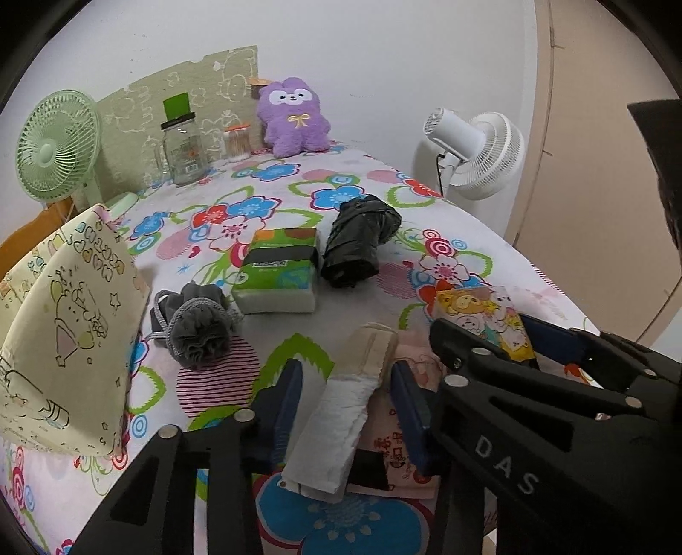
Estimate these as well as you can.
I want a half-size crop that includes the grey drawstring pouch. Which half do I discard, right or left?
right
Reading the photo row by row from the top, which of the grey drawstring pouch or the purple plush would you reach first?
the purple plush
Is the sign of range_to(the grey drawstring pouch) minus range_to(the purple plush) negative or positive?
negative
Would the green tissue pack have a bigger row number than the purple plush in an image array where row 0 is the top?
yes
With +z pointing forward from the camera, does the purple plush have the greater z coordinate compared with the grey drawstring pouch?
yes
